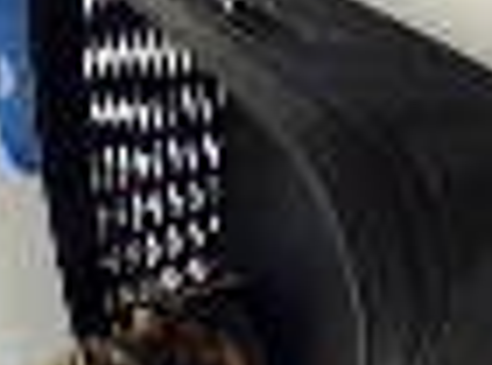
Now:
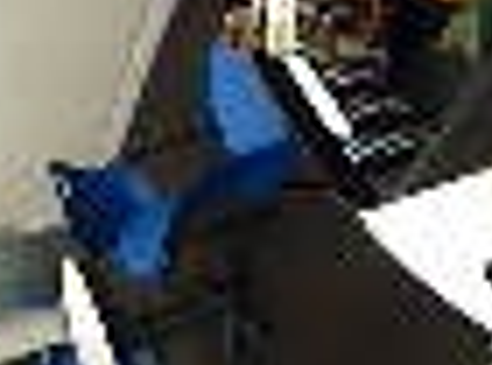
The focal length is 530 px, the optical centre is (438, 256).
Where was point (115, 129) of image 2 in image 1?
hidden
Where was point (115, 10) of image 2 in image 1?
hidden
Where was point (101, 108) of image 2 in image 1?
hidden
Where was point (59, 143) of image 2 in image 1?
hidden
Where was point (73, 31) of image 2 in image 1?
hidden
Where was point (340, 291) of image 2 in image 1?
out of view
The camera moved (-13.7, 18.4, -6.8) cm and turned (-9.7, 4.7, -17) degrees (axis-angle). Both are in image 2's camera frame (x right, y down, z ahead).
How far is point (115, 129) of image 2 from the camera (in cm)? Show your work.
Match in image 1: hidden, so can't triangulate
Depth ≈ 323.7 cm
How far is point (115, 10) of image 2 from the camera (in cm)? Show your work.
Match in image 1: hidden, so can't triangulate
Depth ≈ 228.5 cm
